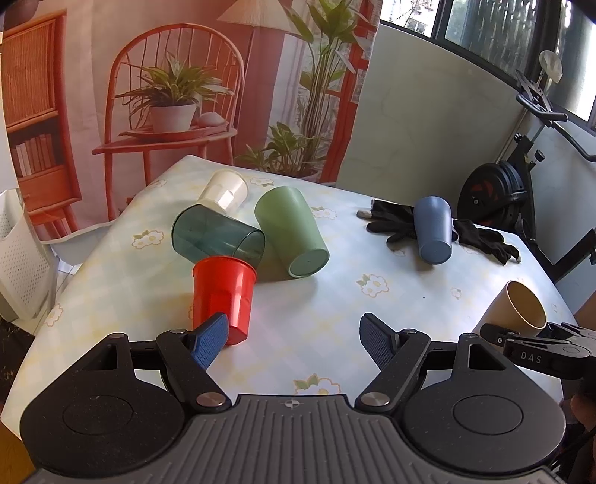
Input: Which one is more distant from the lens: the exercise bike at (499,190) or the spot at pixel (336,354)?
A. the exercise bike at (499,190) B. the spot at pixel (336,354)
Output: A
